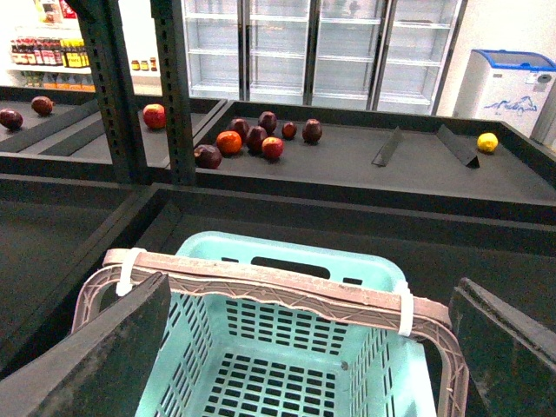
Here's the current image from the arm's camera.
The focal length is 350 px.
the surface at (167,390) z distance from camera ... 40.3 cm.
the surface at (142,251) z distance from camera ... 28.6 cm.
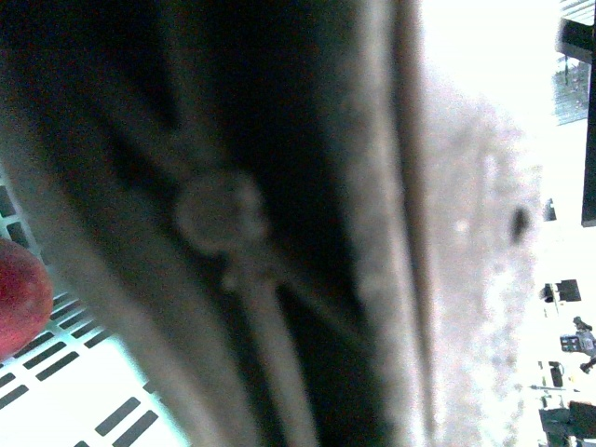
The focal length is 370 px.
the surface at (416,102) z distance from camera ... 7.7 cm.
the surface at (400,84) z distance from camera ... 7.5 cm.
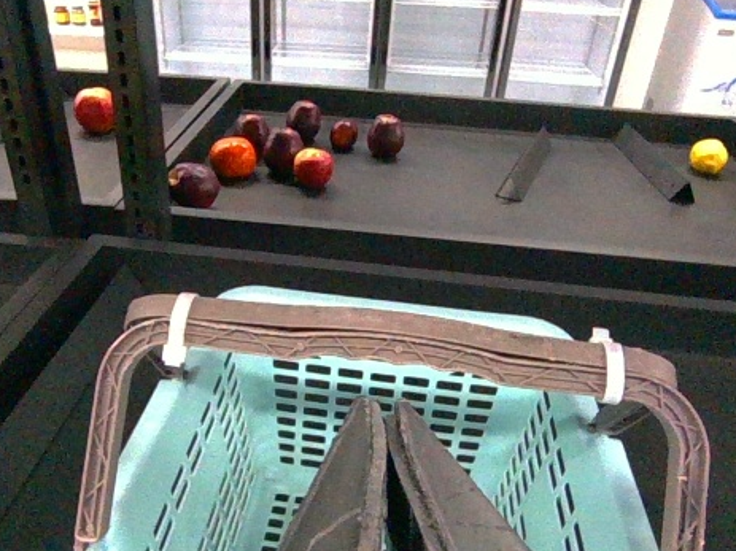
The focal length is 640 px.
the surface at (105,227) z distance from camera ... 93.5 cm.
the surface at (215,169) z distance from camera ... 120.1 cm.
